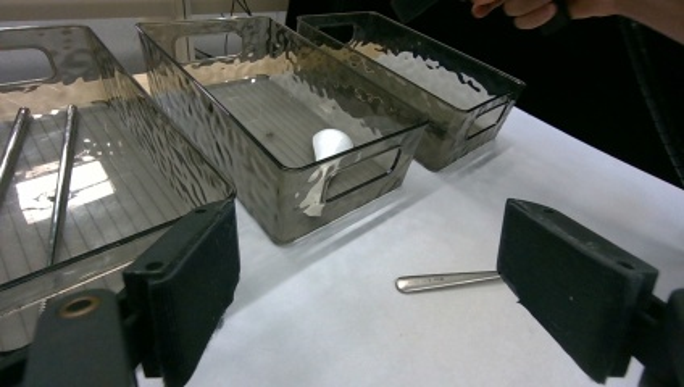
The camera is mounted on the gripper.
pixel (370, 339) camera distance	226 millimeters
pixel (431, 262) range from camera	285 millimeters
farther of pixel (271, 208) and pixel (87, 83)	Pixel (87, 83)
